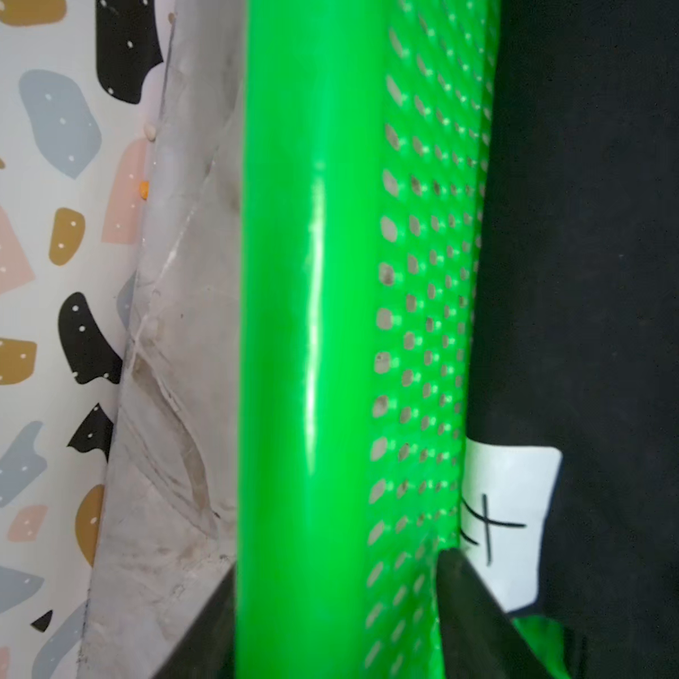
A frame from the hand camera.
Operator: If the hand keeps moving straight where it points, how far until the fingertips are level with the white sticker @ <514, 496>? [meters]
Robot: 0.009 meters.
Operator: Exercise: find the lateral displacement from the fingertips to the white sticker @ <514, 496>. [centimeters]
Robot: 4.0 centimeters right.
